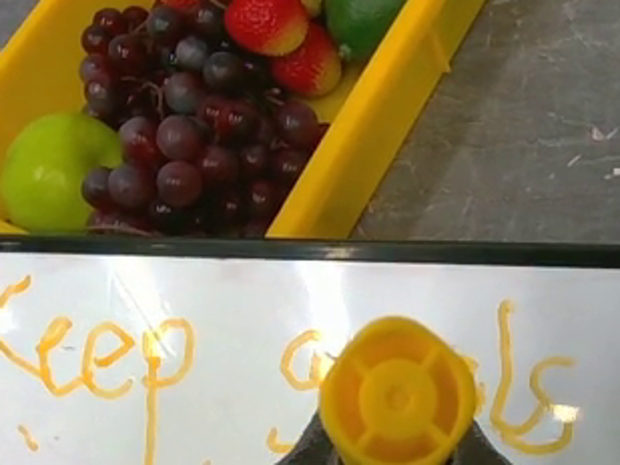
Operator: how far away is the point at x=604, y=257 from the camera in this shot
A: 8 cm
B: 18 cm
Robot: B: 18 cm
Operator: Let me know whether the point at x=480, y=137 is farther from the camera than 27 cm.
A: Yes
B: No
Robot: A: Yes
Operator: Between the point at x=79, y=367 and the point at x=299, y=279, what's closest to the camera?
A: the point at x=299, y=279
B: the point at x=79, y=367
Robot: A: the point at x=299, y=279
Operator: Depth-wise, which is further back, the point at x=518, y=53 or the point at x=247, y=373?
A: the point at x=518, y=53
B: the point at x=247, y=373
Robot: A: the point at x=518, y=53
